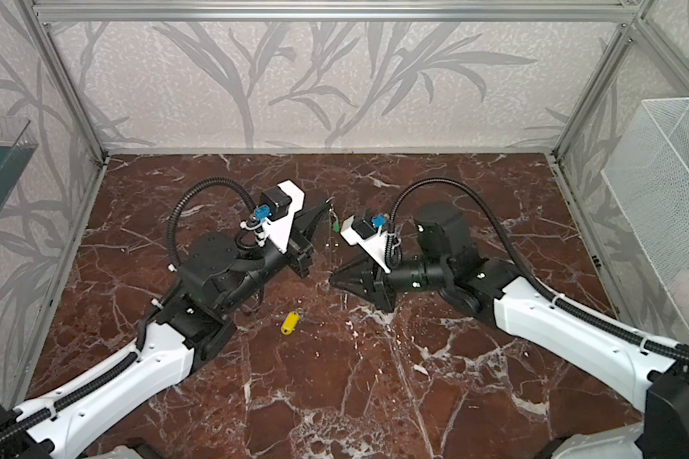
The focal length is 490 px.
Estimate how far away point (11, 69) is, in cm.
93.2
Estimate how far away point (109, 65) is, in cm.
107.7
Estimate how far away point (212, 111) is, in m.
1.186
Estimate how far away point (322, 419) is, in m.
0.834
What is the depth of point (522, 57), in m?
1.082
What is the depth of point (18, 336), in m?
0.951
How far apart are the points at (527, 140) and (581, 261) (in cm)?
36.8
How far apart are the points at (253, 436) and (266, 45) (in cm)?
76.5
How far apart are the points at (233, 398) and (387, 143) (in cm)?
72.4
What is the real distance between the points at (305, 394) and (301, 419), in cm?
4.2
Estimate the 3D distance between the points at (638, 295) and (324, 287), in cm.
65.7
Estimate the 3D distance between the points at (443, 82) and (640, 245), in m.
0.527
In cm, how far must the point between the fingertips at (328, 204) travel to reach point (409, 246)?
13.2
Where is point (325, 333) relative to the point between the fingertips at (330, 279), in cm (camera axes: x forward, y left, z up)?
16.4, 0.4, -13.2
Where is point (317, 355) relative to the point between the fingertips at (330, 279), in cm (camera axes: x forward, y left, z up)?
13.8, 2.0, -16.5
